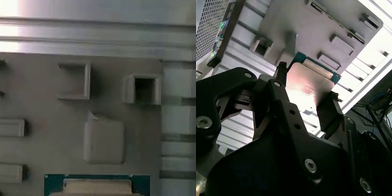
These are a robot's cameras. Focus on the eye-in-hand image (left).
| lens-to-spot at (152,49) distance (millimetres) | 404 |
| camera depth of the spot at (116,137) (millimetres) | 254 |
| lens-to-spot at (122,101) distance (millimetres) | 396 |
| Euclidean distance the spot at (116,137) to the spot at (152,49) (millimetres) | 177 |
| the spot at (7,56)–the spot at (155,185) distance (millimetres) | 210 |
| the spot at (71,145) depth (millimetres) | 393 |
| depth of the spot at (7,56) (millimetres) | 390 |
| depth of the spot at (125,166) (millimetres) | 394 |
